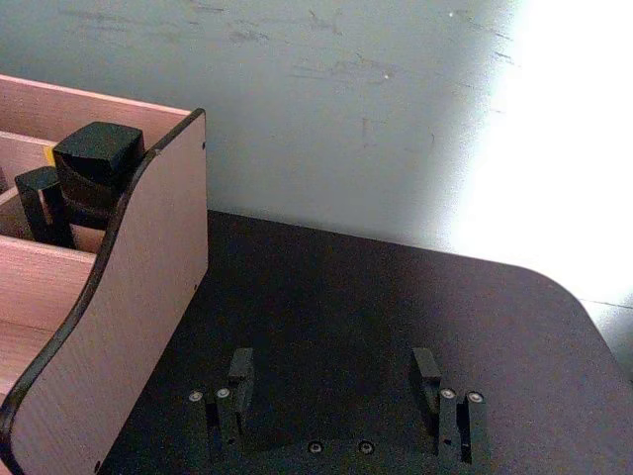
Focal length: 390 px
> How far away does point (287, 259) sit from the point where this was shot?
Relative to the camera, point (287, 259) sits at a depth of 35.2 cm.
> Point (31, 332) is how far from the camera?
The z-distance from the camera to point (31, 332) is 21.0 cm.
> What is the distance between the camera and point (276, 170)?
From the viewpoint of this photo, point (276, 170) is 38.0 cm away.
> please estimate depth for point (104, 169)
Measured from the camera, point (104, 169) is 17.2 cm away.
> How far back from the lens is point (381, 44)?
The distance from the camera to point (381, 44) is 30.5 cm.
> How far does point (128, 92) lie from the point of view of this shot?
In this image, the depth of point (128, 92) is roughly 34.9 cm.
